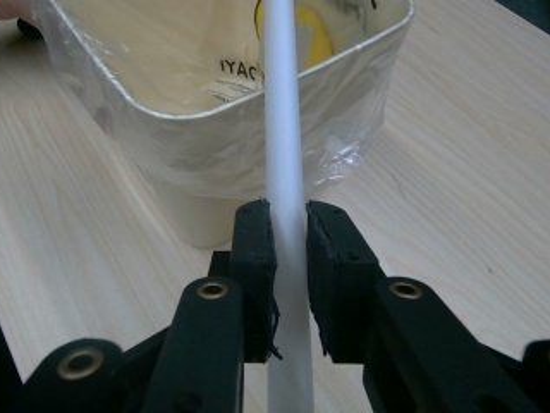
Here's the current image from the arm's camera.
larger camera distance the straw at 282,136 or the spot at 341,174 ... the spot at 341,174
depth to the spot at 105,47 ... 24.5 centimetres
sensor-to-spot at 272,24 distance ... 14.0 centimetres
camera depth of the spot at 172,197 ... 20.9 centimetres
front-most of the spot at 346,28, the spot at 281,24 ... the spot at 281,24
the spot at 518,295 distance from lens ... 27.7 centimetres
